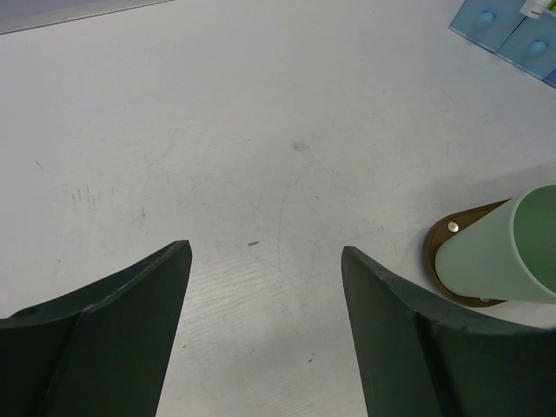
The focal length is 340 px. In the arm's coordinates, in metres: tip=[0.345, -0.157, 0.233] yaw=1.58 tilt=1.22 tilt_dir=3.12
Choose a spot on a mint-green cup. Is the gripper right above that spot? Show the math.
Mint-green cup: at (500, 258)
Spot straight below the gripper: (255, 297)
Gap right in the picture ≈ 0.170 m
Gap up in the picture ≈ 0.017 m
Picture right, in the arm's axes = (cos(yaw), sin(yaw)) = (cos(1.58), sin(1.58)) = (-0.009, 1.000)
Picture up, in the arm's axes = (-sin(yaw), cos(yaw)) = (-1.000, -0.009)
Move = gap right * picture right + gap up * picture up = 0.170 * (-0.009, 1.000) + 0.017 * (-1.000, -0.009) = (-0.019, 0.170) m
Goal = tip + move = (0.345, -0.157) + (-0.019, 0.170) = (0.326, 0.013) m
Length of the move = sqrt((-0.019)^2 + 0.170^2) = 0.171 m
Lined up (within 0.02 m)? 0.171 >= 0.02, so no
